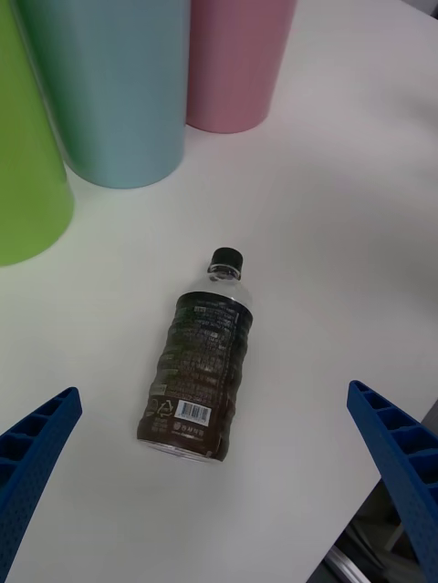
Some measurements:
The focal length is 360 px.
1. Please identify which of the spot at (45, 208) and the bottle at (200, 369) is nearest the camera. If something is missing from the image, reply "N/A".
The bottle at (200, 369)
